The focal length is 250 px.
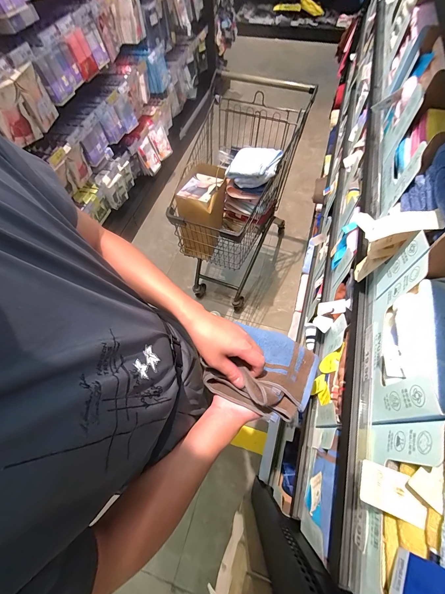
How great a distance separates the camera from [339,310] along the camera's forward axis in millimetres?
629

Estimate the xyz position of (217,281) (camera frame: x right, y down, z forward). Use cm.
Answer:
(-2.8, -8.5, 146.1)

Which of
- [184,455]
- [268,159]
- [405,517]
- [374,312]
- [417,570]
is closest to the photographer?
[417,570]

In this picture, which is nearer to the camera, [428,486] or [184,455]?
[428,486]

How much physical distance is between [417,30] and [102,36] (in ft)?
4.623

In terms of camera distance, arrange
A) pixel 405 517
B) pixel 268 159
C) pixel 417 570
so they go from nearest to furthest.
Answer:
1. pixel 417 570
2. pixel 405 517
3. pixel 268 159

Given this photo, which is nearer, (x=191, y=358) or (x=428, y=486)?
(x=428, y=486)

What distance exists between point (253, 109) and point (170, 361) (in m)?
1.209

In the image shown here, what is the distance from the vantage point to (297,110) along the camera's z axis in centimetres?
107.7

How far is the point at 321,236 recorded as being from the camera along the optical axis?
1.098 m

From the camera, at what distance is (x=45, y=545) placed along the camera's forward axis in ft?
0.594

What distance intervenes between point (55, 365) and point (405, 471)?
35.7 cm

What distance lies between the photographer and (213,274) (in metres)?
1.708

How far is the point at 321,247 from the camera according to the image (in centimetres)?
112.8

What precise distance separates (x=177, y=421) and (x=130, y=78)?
1.828 meters

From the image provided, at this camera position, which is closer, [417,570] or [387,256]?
[417,570]

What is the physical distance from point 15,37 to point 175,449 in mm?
1578

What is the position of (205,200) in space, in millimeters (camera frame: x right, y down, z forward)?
(-62, -374, 996)

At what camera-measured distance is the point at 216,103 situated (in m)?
1.172

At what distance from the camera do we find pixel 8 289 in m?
0.201

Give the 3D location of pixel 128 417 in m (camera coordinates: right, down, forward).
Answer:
(-0.099, 0.129, 0.267)

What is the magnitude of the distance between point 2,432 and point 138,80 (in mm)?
1965

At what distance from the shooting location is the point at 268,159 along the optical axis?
3.635 ft
